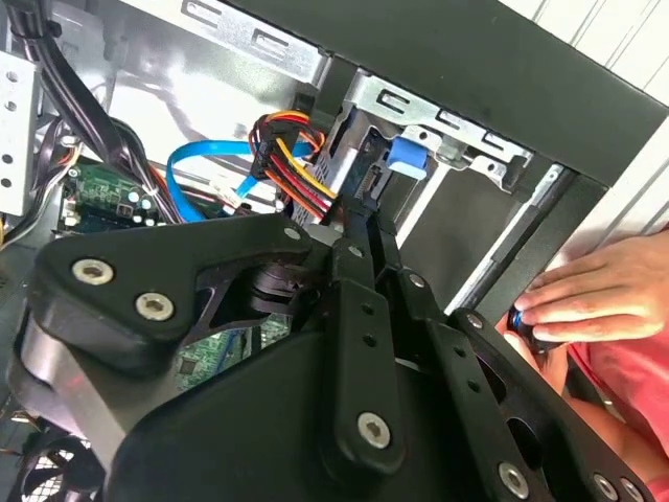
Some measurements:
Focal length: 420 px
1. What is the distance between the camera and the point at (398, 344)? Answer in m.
About 0.110 m.
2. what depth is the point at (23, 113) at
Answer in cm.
About 14.1 cm.
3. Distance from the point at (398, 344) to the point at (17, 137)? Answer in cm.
About 14.8 cm.
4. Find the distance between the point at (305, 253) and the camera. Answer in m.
About 0.112 m.
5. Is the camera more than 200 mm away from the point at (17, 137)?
Nope.
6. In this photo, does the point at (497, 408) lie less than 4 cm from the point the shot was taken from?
Nope.
